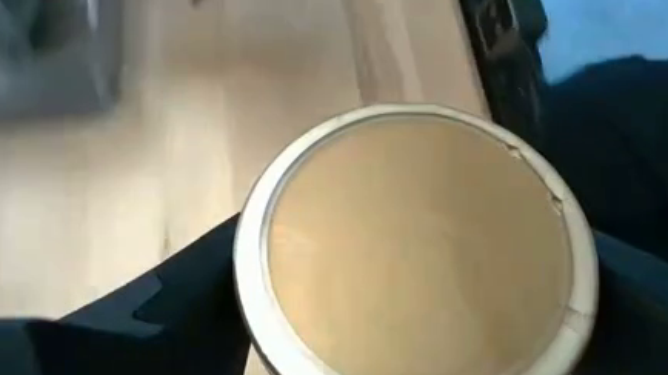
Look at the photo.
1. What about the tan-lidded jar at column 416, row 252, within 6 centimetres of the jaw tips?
yes
